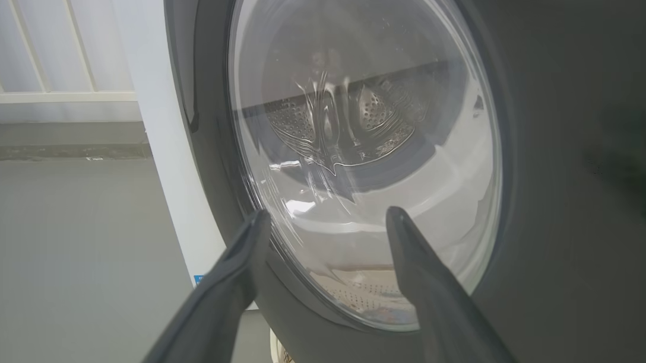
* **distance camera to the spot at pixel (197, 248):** 522 millimetres
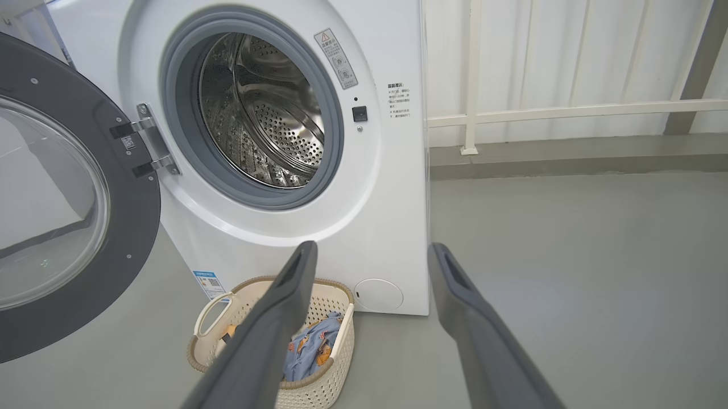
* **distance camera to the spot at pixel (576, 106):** 1091 millimetres
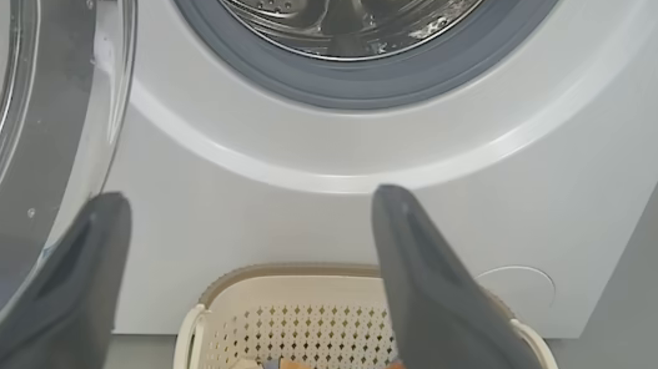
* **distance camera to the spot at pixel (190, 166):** 527 millimetres
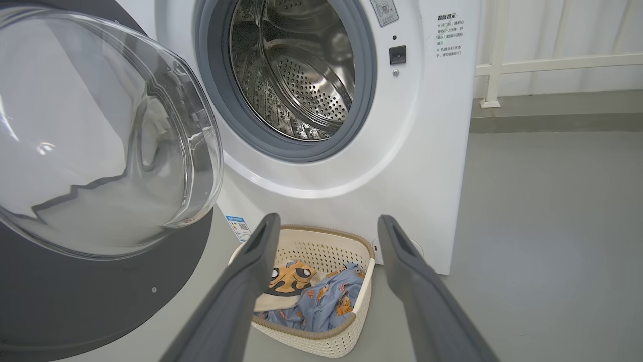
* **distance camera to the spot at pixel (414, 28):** 298 millimetres
